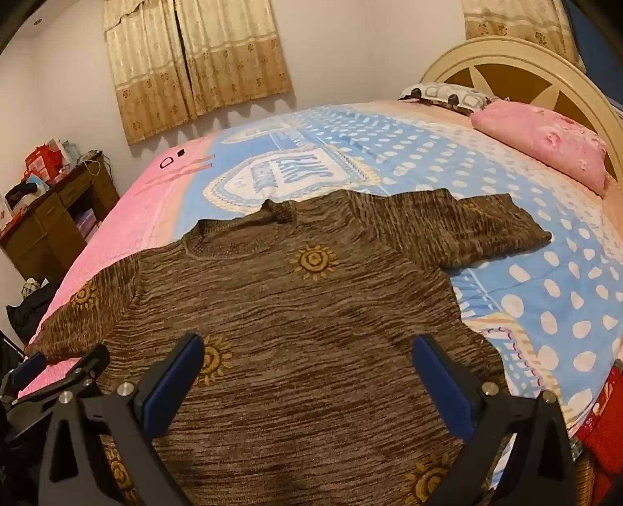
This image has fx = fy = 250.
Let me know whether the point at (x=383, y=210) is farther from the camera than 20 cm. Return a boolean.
true

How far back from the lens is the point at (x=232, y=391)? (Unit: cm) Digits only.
17.3

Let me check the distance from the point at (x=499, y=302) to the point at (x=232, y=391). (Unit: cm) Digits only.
26.9

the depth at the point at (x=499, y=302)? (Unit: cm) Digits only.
20.0

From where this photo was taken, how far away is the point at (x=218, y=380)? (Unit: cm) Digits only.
18.2

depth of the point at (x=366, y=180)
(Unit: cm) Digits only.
42.3

